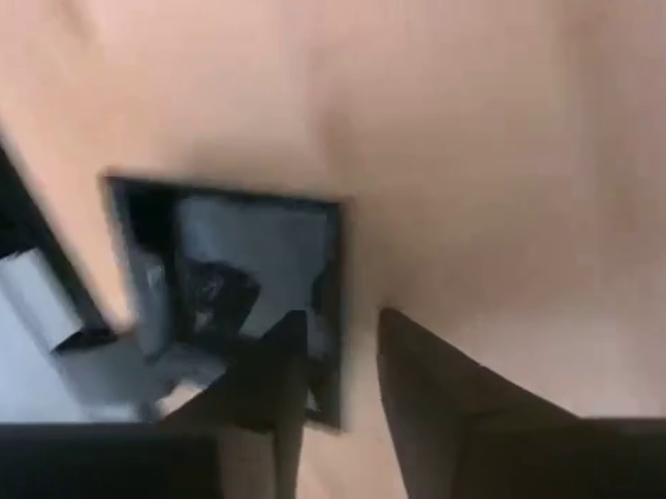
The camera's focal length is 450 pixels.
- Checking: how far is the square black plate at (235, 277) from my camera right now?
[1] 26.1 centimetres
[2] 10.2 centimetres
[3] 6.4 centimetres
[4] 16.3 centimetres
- [2]
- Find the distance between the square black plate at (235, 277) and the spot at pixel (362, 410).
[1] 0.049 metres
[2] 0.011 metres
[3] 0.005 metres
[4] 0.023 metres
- [1]
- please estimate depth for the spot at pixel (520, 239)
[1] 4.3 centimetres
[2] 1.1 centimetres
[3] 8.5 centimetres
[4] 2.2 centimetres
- [3]
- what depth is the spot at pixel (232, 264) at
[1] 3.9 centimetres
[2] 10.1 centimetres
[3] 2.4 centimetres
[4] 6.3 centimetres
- [2]
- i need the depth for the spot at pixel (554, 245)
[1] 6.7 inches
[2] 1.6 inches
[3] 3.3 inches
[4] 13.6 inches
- [3]
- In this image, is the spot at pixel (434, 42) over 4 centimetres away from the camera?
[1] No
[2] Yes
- [2]
